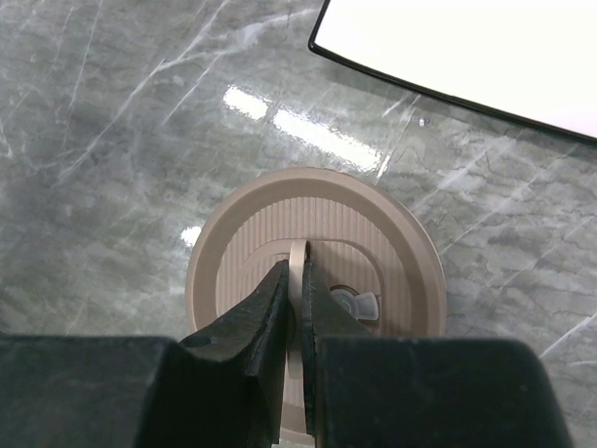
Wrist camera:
Operator: Measure the straight-line distance from point 413,8 to the brown ribbed lid at 381,236. (Unit: cm)
Robot: 13.2 cm.
Operator: I need to know which is nearer the camera, point 255,250 or point 562,227.
Robot: Point 255,250.
Operator: I need the actual distance from point 255,250 to point 252,39, not the on-screen one. (Unit: cm)
Robot: 14.5 cm.
Operator: Depth of the brown ribbed lid at 381,236 from the viewer (cm)?
Robot: 16.2 cm.
Operator: Estimate the camera's range to point 53,13. (Unit: cm)
Robot: 27.3 cm.
